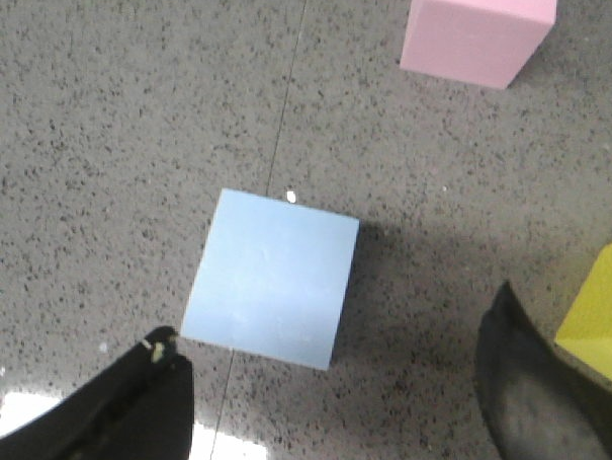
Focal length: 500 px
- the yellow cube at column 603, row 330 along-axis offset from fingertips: 8.8 cm.
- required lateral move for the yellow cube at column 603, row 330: Right.
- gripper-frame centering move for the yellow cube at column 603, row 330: Right 11.7 cm, then down 4.8 cm.
